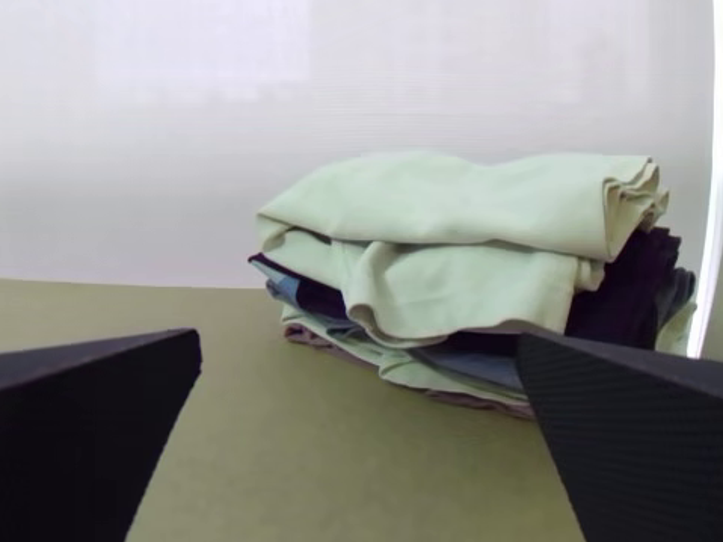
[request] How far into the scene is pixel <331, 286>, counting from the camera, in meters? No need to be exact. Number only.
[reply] 0.41
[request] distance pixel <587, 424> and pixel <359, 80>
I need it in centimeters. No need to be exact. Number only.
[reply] 55
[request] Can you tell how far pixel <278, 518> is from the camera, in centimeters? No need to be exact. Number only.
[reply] 25
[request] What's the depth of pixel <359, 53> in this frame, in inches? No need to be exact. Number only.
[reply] 22
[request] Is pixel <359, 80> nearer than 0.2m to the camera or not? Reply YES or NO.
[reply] NO
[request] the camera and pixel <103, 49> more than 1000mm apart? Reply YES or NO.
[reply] NO
